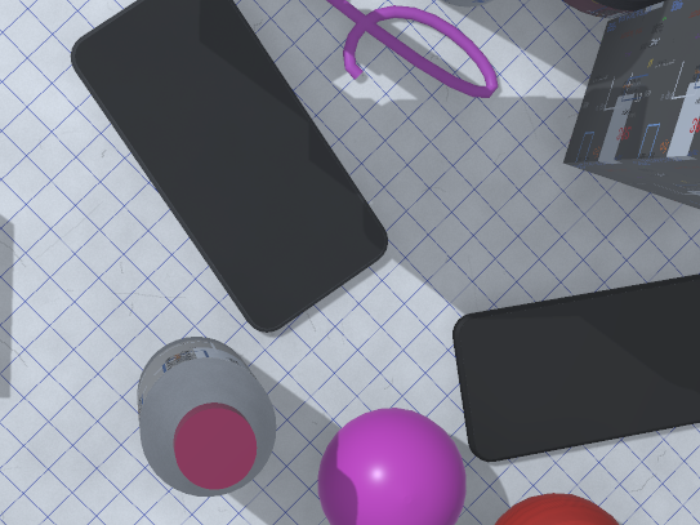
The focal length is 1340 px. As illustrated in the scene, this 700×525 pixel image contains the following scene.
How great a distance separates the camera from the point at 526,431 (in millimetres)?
638

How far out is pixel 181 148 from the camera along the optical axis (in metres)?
0.603

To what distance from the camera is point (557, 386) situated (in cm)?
63.9

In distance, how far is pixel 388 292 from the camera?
0.631 meters

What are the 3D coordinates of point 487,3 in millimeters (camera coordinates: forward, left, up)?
(632, -65, 122)

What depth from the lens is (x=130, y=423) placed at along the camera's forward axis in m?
0.614

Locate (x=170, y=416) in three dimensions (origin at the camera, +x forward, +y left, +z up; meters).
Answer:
(0.508, 0.068, -0.058)

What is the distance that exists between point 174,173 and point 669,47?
0.729 feet

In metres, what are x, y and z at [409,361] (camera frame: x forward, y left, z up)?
(0.635, -0.028, -0.047)

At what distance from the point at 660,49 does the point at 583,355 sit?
15.6cm

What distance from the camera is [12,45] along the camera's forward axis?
0.596 meters

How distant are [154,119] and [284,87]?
0.061m

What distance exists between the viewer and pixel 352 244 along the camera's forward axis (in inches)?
24.36

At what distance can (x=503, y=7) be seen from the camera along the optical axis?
0.633m

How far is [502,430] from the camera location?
0.636 m

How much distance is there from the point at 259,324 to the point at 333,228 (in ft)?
0.182

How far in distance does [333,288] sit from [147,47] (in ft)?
0.453
